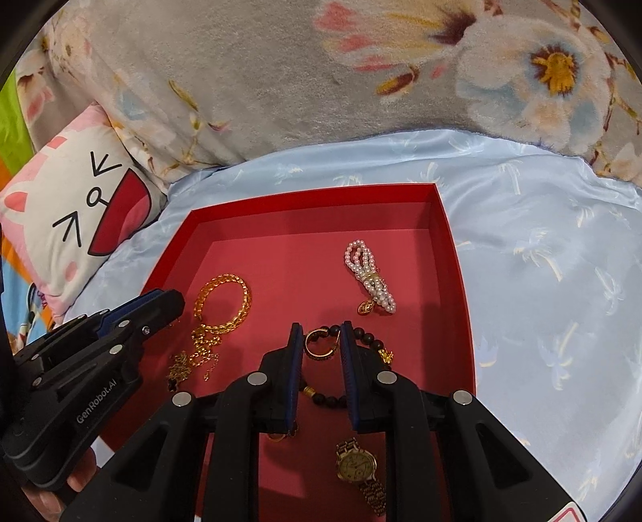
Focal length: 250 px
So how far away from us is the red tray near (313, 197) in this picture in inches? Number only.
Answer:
8.1
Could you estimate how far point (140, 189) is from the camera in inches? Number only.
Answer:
15.5
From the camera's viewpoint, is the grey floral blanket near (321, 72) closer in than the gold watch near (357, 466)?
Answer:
No.
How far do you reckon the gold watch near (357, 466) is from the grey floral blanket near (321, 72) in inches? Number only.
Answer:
13.8
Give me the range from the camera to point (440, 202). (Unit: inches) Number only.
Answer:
6.2
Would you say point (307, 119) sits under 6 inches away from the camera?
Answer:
No.
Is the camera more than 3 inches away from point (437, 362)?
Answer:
Yes.
